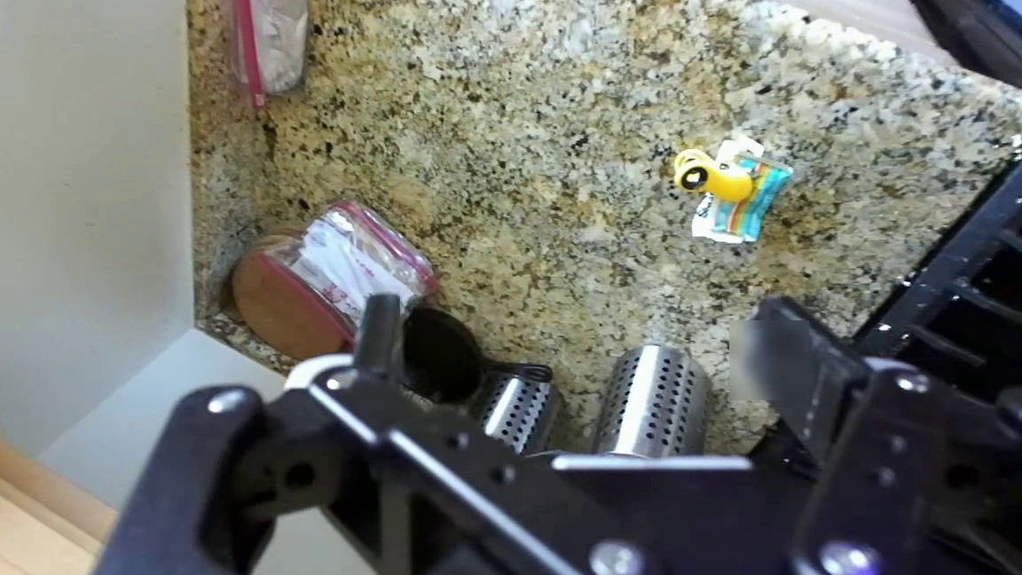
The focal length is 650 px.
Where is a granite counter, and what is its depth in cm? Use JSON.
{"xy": [525, 81], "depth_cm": 67.5}
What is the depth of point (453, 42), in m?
0.684
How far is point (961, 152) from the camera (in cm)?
55.5
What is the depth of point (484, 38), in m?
0.668
